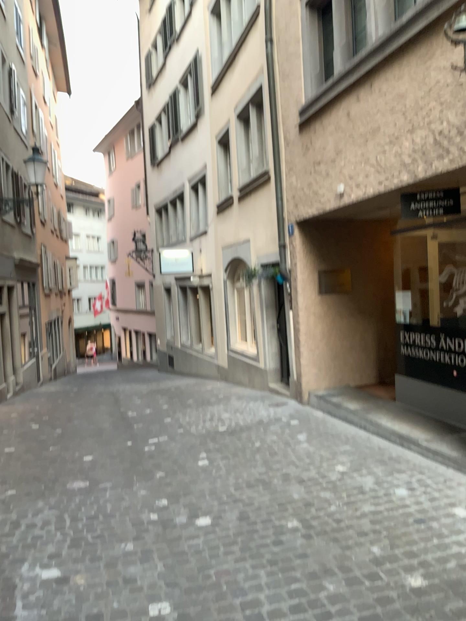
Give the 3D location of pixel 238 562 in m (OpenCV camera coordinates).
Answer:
(0.02, 1.48, 3.04)

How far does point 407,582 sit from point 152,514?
73.4 inches

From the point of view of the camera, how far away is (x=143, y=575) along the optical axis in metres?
2.96

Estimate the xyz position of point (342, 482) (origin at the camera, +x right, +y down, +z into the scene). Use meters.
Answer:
(0.85, 1.37, 4.11)

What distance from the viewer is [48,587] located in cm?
285

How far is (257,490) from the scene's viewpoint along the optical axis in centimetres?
413

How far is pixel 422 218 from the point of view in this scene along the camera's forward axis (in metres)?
4.88

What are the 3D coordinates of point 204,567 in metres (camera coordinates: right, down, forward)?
(-0.17, 1.50, 3.02)

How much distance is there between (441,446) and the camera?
4715 mm

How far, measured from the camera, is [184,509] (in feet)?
12.7

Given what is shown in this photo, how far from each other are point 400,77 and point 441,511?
3.50 metres

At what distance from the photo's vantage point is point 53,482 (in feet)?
14.9

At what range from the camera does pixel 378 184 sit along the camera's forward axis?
4.89 metres

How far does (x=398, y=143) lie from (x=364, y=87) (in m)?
0.75

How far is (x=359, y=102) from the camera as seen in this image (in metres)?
5.00
